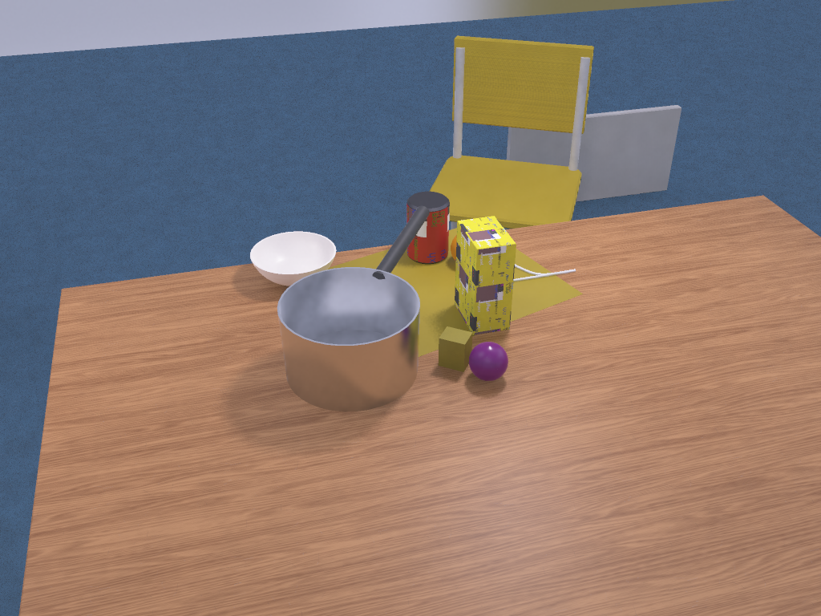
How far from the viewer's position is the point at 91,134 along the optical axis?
4179 mm

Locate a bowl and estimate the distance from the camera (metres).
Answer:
(292, 256), 1.515 metres

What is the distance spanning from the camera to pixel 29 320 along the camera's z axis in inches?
112.04

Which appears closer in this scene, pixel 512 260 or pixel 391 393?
pixel 391 393

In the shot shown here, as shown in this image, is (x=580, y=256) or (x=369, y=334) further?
(x=580, y=256)

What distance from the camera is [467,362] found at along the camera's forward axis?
1.266 metres

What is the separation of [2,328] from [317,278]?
76.86 inches

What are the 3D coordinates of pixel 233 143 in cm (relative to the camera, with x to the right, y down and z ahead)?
(-84.4, -78.7, 408.6)

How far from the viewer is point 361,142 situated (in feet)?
13.426

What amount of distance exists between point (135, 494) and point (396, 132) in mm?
3330

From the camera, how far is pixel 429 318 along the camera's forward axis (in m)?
1.374

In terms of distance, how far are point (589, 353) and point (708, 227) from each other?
496 mm

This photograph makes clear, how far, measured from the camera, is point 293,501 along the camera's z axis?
1045 millimetres

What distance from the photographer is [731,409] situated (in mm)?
1187

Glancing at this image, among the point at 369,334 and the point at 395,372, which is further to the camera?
the point at 369,334

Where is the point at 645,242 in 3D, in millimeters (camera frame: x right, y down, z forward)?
(434, -121, 1579)

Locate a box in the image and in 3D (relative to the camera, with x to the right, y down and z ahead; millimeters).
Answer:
(484,274), at (111, -50, 1276)

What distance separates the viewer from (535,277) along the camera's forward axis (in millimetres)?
1472

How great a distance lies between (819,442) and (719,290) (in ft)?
1.223
